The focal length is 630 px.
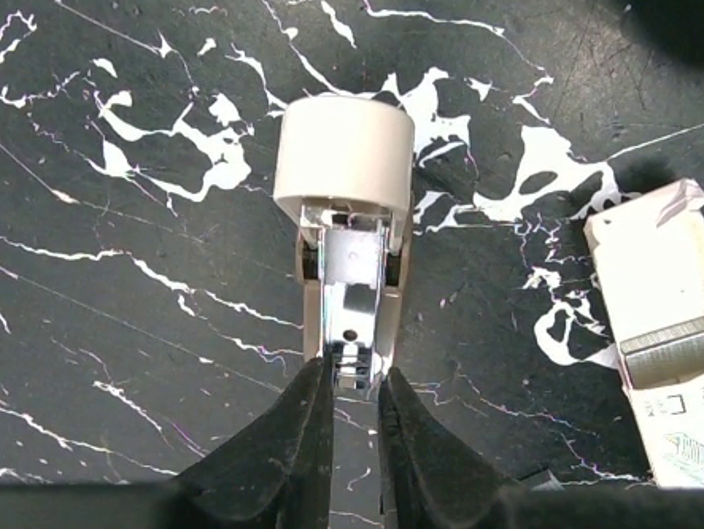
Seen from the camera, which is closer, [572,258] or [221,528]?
[221,528]

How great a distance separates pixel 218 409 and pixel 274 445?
0.12 m

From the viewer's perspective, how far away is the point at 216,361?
19.6 centimetres

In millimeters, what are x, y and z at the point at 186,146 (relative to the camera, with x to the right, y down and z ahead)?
(-43, -31, 165)

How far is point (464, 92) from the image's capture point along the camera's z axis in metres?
0.15

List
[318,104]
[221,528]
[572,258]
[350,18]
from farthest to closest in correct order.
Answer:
[572,258] → [350,18] → [318,104] → [221,528]

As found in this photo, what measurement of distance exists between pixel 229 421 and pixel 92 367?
0.05 metres

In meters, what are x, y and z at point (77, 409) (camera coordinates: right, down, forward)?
(-0.093, 0.049, 0.210)

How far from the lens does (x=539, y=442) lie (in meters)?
0.20

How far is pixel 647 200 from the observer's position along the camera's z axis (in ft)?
0.49

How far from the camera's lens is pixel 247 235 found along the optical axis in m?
0.18

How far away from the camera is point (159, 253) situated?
18.0 centimetres

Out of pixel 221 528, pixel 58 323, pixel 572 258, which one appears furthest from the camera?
pixel 58 323

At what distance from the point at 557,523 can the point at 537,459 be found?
188 mm

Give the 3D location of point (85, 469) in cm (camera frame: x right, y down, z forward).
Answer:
(-9.7, 7.4, 22.3)

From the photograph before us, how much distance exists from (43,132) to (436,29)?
0.343 ft

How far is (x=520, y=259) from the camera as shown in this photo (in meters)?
0.17

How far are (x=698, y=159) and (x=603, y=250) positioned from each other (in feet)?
0.11

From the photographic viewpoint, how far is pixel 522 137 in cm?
15.7

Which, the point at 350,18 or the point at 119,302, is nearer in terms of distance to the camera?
the point at 350,18

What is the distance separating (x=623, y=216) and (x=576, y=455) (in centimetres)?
9.2

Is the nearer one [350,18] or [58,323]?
[350,18]

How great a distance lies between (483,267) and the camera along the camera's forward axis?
17.4cm
